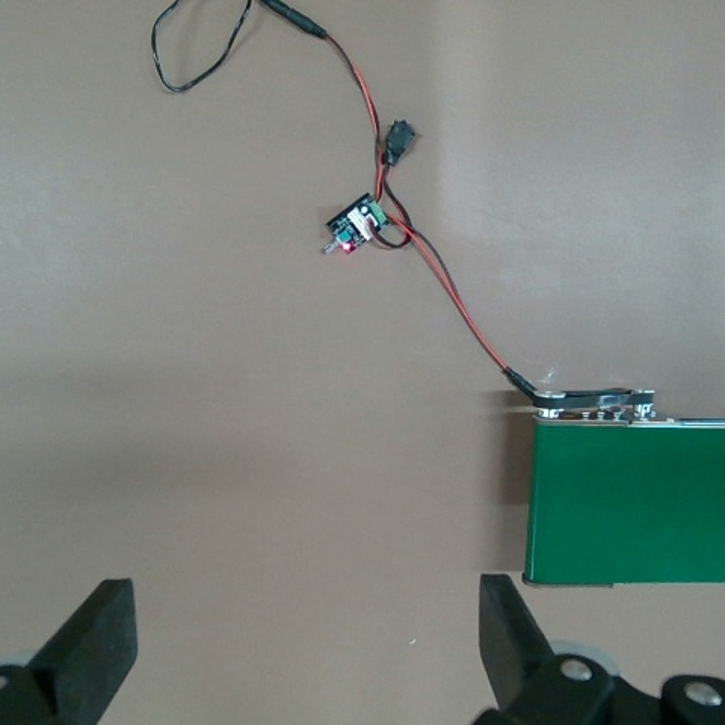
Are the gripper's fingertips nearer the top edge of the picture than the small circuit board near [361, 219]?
No.
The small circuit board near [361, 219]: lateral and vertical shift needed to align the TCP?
I'd say 2.3 centimetres right and 16.6 centimetres up.
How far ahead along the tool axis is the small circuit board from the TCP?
39.1 centimetres in the pointing direction.
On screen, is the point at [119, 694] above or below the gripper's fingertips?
In the picture, the point at [119, 694] is below the gripper's fingertips.
